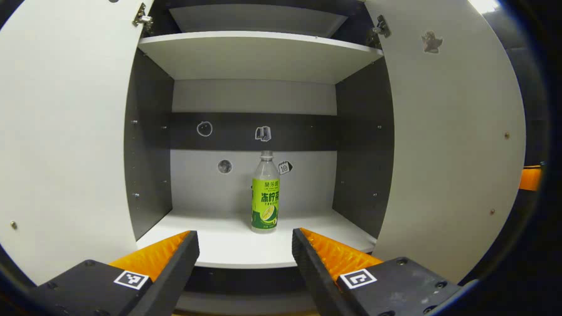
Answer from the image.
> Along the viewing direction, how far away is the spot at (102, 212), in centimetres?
Around 18.4cm.
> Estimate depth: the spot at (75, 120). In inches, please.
It's 5.1in away.
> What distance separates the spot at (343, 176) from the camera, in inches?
I'd estimate 22.3in.
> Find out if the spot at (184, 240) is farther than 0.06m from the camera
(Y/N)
Y
